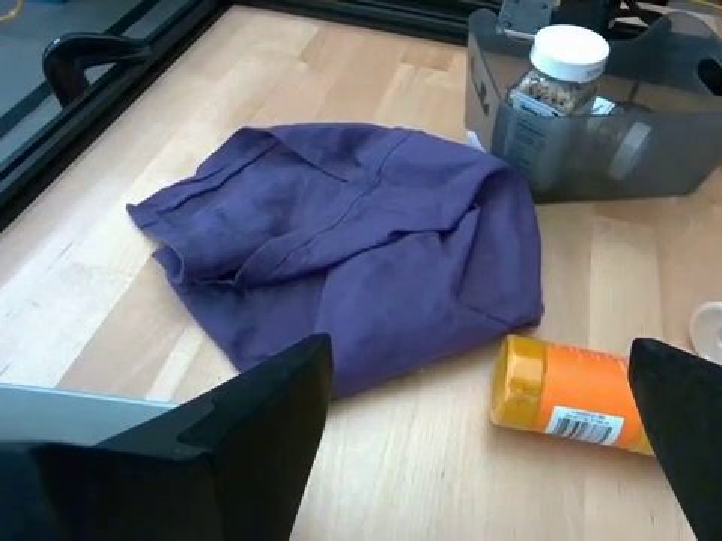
Which side of the photo is the orange jar on, left or right?
Answer: right
Would tapping the orange jar from the right move it closer to the middle of the image?
Answer: yes
